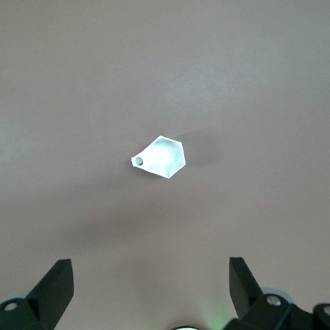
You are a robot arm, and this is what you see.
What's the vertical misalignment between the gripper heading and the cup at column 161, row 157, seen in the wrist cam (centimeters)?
Up 3.1cm.

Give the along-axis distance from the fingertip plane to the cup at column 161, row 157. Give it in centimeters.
41.9cm.

